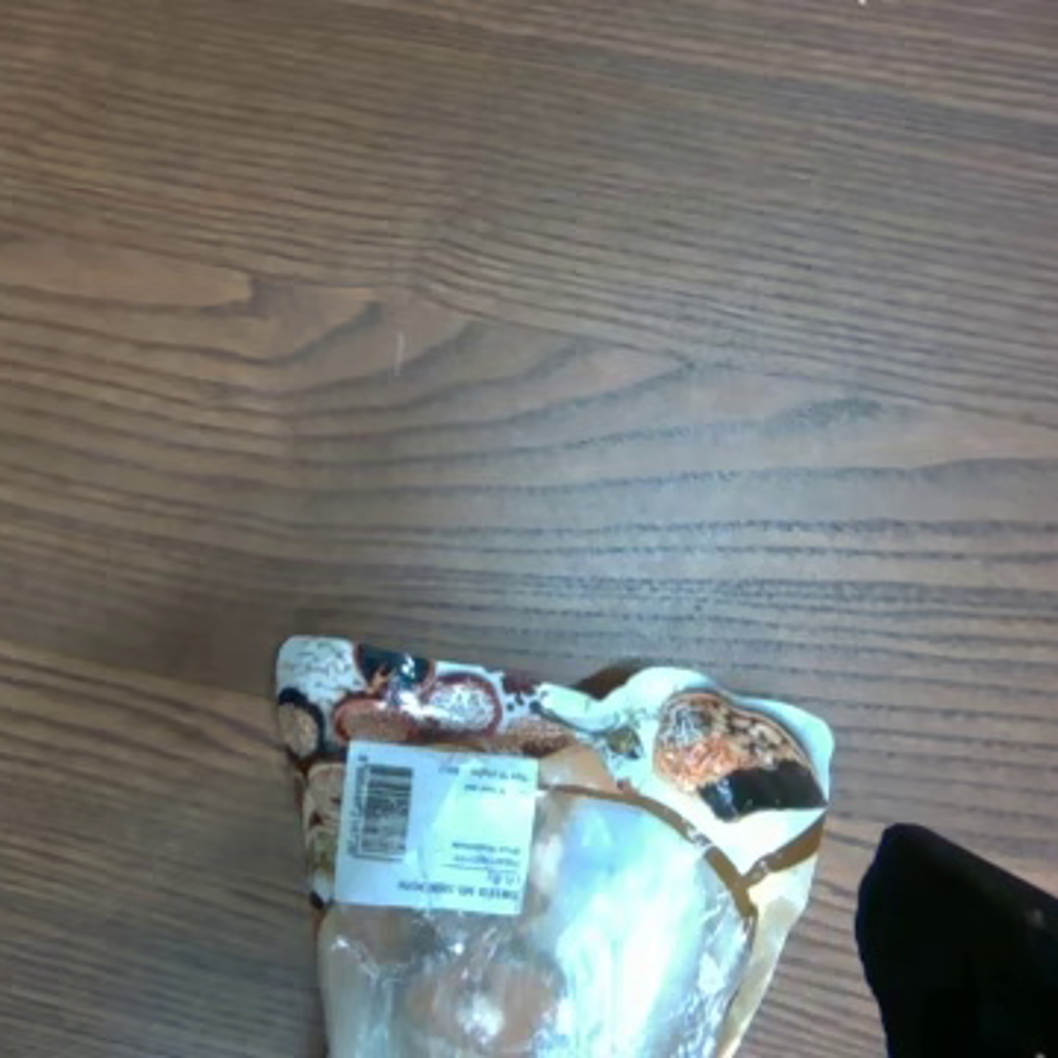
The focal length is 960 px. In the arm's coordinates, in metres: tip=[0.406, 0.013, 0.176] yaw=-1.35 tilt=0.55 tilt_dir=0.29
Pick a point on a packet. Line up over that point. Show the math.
Packet: pixel (559, 836)
Going straight down, the gripper lands at: (414, 717)
Error right in the picture ≈ 0.038 m
Error up in the picture ≈ -0.030 m
Picture right, in the arm's axes = (cos(yaw), sin(yaw)) = (cos(-1.35), sin(-1.35)) = (0.219, -0.976)
Picture up, in the arm's axes = (-sin(yaw), cos(yaw)) = (0.976, 0.219)
Move = error right × picture right + error up × picture up = 0.038 × (0.219, -0.976) + (-0.030) × (0.976, 0.219) = (-0.021, -0.044) m
New position = tip + move = (0.406, 0.013) + (-0.021, -0.044) = (0.385, -0.031) m
Length of the move = √((-0.021)² + (-0.044)²) = 0.049 m
Lined up before the move (within 0.02 m)? 0.049 ≥ 0.02, so no
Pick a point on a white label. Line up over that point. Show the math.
White label: pixel (436, 806)
Going straight down, the gripper lands at: (414, 717)
Error right in the picture ≈ 0.005 m
Error up in the picture ≈ -0.022 m
Picture right, in the arm's axes = (cos(yaw), sin(yaw)) = (cos(-1.35), sin(-1.35)) = (0.219, -0.976)
Picture up, in the arm's axes = (-sin(yaw), cos(yaw)) = (0.976, 0.219)
Move = error right × picture right + error up × picture up = 0.005 × (0.219, -0.976) + (-0.022) × (0.976, 0.219) = (-0.020, -0.010) m
New position = tip + move = (0.406, 0.013) + (-0.020, -0.010) = (0.386, 0.003) m
Length of the move = √((-0.020)² + (-0.010)²) = 0.022 m
Lined up before the move (within 0.02 m)? 0.022 ≥ 0.02, so no
